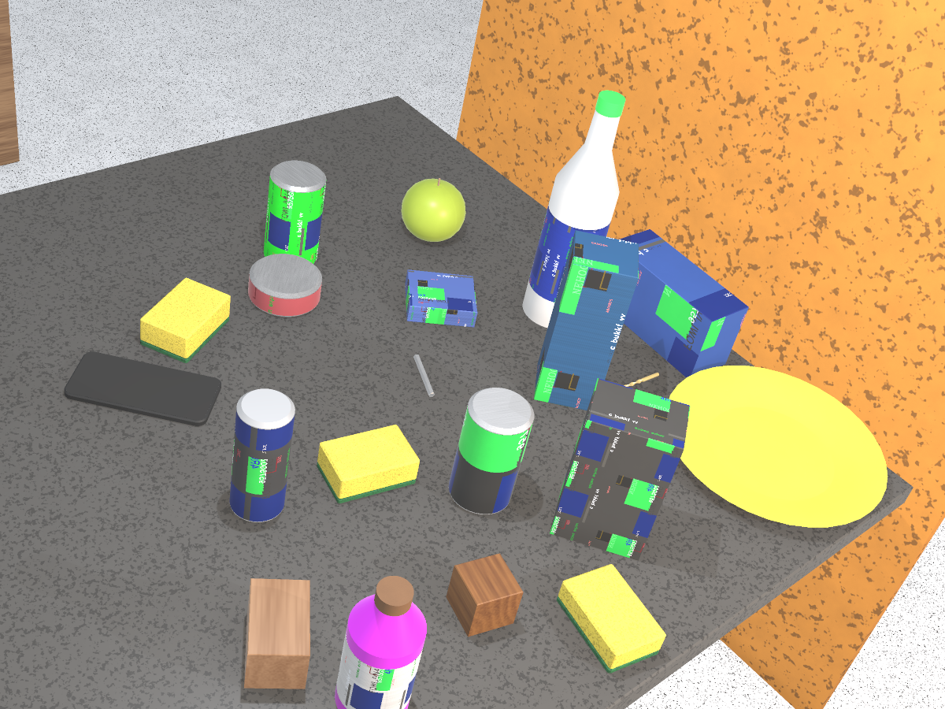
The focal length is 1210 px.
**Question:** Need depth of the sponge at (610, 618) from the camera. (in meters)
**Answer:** about 1.12 metres

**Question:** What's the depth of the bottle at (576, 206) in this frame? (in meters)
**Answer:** about 1.37 metres

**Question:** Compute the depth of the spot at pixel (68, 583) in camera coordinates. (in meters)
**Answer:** about 1.08 metres

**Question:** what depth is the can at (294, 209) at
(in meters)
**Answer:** about 1.42 metres

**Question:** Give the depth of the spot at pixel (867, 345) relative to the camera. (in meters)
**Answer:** about 1.56 metres

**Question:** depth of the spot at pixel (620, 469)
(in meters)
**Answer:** about 1.15 metres

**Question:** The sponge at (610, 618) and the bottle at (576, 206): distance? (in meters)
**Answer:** about 0.49 metres

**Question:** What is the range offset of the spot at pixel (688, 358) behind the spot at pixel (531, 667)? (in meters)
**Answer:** about 0.35 metres

